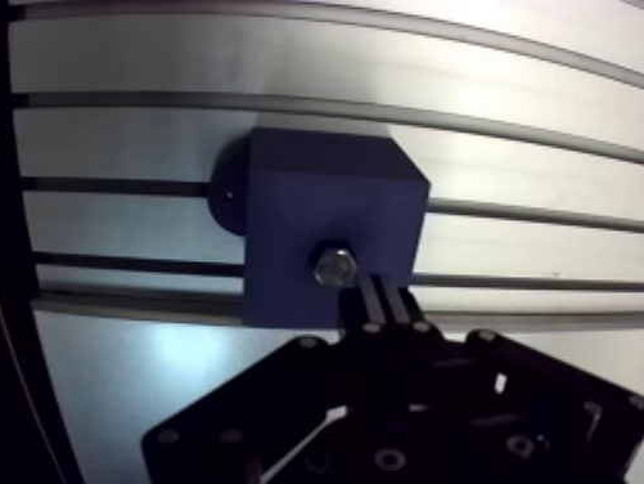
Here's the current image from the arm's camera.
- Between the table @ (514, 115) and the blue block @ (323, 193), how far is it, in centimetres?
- They're about 13.8 centimetres apart.
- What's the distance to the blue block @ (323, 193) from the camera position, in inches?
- That's 7.7 inches.
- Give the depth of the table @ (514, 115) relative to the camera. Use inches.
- It's about 10.2 inches away.
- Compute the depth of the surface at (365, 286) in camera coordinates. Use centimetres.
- Somewhere near 16.8 centimetres.
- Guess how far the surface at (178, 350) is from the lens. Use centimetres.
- 29.7 centimetres or so.
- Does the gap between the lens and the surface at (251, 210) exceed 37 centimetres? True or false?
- false
